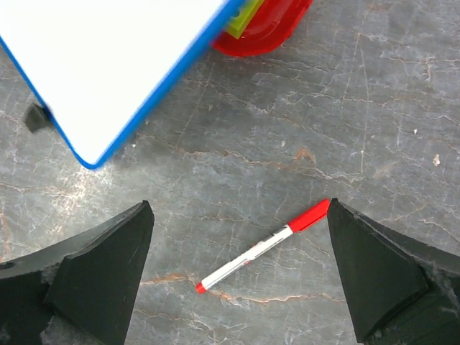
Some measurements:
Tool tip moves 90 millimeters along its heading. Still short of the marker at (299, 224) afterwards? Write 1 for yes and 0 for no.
0

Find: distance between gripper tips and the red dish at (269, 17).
Approximately 176 millimeters.

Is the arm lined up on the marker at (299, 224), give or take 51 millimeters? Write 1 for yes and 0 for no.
0

